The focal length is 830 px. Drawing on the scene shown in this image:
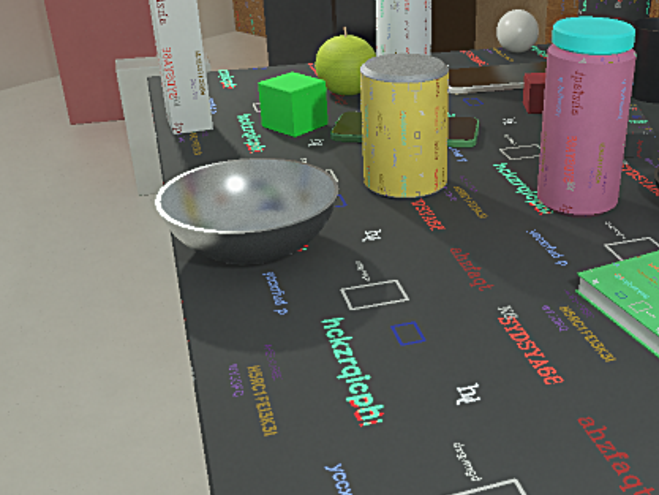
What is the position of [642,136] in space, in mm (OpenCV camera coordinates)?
(299, -107, 766)

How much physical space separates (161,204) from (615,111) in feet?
1.149

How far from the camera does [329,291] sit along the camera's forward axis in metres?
0.592

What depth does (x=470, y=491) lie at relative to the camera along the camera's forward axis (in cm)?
41.4

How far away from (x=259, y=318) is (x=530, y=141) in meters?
0.392

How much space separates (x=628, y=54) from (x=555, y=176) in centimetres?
11.1

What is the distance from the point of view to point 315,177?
26.49 inches

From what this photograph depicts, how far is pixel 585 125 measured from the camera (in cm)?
62.9

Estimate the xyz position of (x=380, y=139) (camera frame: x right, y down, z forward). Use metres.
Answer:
(0.042, -0.090, 0.696)

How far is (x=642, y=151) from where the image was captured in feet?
2.536

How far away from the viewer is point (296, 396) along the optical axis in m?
0.491

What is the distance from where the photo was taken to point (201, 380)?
1.677ft

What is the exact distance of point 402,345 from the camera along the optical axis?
20.81 inches
